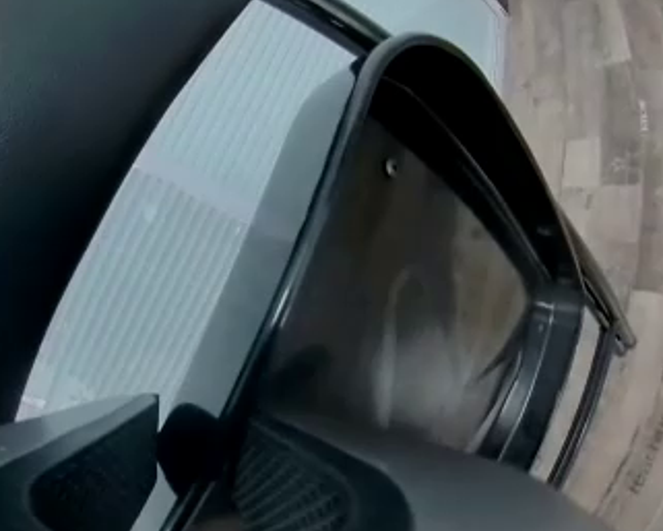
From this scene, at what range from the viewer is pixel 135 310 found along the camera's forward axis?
1.522 ft

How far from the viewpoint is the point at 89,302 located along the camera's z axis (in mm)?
416

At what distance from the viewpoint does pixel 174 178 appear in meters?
0.48

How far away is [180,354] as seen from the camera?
0.52 m

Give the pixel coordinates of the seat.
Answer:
(436,279)

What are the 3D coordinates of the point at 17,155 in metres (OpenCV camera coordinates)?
(-0.122, -0.046, 0.077)

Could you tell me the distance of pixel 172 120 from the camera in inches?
18.25

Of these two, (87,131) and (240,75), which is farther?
(240,75)

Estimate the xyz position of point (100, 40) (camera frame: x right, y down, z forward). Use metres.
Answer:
(-0.090, -0.101, 0.089)

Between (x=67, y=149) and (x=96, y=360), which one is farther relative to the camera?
(x=96, y=360)

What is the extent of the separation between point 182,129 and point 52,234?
46.7 centimetres

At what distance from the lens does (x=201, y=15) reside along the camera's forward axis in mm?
113

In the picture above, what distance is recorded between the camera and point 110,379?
1.453 feet

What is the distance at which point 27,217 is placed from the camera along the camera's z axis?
85 millimetres

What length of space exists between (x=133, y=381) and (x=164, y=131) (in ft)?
1.53

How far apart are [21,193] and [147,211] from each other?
0.43 meters

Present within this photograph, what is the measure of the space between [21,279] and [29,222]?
27 millimetres
